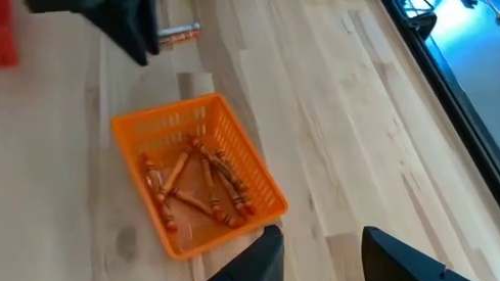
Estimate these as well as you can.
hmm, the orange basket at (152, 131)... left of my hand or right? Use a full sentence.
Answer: In the photo, the orange basket at (152, 131) is found to the left of the gripper.
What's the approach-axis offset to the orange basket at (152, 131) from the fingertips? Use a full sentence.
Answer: The orange basket at (152, 131) lies ahead of the gripper tips, along the gripper axis, by 23.8 cm.
